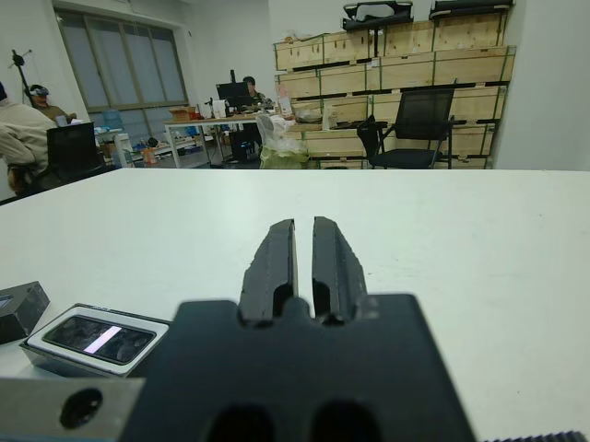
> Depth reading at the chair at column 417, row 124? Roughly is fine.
Roughly 7 feet.
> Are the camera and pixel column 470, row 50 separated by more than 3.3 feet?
Yes.
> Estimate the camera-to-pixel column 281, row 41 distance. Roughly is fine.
Close to 9 feet.
